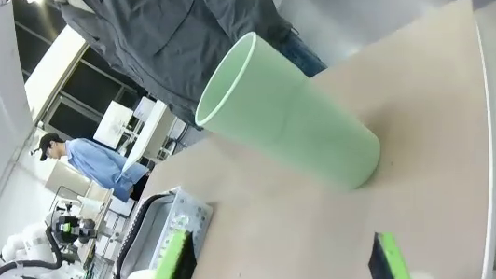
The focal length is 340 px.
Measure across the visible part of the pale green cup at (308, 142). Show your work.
Actual size ≈ 17.5 cm
Edges: (215, 70), (362, 184)
Size in pixels = sqrt((362 - 215)^2 + (184 - 70)^2) = 186 px
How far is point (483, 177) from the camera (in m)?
0.203
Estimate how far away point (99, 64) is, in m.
5.327
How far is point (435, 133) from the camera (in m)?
0.260
